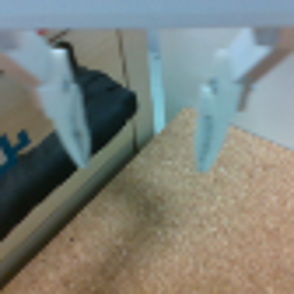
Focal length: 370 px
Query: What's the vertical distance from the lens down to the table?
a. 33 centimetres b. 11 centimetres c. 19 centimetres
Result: a
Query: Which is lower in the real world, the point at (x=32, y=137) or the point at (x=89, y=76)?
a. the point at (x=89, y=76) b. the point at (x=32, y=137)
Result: b
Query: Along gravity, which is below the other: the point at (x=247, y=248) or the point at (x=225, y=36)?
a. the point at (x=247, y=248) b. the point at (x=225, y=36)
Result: a
